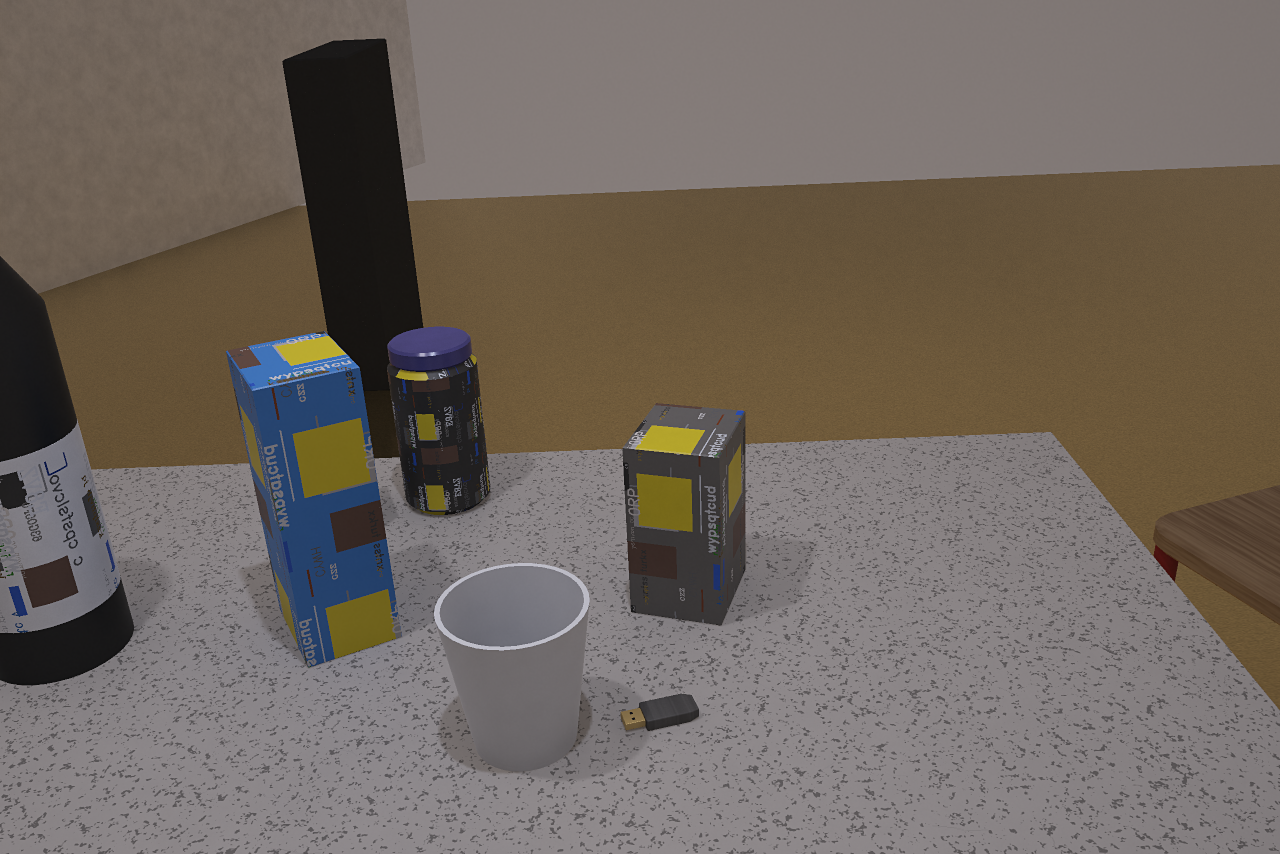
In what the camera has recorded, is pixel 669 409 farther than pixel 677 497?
Yes

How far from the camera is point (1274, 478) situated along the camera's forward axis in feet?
7.758

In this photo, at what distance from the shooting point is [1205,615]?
6.309ft

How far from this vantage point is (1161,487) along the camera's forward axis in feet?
7.706

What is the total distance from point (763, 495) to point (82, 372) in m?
2.946

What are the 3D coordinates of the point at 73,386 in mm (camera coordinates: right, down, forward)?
(-1620, -116, 3155)

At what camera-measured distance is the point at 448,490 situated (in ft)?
2.854

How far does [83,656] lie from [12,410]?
17.2 centimetres

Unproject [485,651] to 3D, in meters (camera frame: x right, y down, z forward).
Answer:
(-0.079, 0.115, 0.565)

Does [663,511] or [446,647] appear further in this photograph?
[663,511]

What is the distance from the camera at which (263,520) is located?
728 mm

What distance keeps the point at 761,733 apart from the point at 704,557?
12.4 cm

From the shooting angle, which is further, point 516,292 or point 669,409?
point 516,292

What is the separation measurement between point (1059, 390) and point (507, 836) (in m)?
2.564

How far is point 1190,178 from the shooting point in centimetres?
493.8

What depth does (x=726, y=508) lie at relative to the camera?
0.711m

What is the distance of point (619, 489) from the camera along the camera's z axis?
913mm
